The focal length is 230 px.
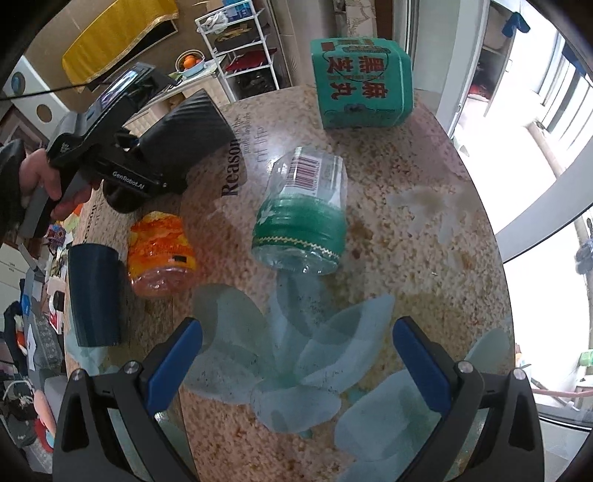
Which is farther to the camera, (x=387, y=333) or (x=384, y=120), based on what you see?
(x=384, y=120)

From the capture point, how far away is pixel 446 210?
179mm

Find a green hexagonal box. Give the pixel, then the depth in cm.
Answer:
(361, 89), 15.6 cm

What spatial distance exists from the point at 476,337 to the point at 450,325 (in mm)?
32

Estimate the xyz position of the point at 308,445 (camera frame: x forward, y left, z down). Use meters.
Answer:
(0.138, -0.008, 0.159)

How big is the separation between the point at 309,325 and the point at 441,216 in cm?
15.3

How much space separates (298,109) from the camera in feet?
0.824

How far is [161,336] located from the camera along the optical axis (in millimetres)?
190

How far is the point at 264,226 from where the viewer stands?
13.7 cm

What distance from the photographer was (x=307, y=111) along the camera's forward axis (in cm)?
24.7

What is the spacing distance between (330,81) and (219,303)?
8.65 inches

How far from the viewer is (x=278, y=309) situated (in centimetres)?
18.0

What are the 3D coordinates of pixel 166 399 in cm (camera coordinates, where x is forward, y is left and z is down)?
(6.5, 5.2, 5.8)

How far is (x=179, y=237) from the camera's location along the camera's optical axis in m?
0.171

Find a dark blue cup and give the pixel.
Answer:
(94, 297)

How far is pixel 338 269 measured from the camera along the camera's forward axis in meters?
0.181

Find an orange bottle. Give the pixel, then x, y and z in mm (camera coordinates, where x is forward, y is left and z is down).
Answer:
(161, 256), at (150, 105, 3)

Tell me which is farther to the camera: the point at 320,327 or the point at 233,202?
the point at 233,202

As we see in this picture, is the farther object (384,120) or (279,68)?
(279,68)

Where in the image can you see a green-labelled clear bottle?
(302, 219)

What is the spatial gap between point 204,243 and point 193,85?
4.829 feet
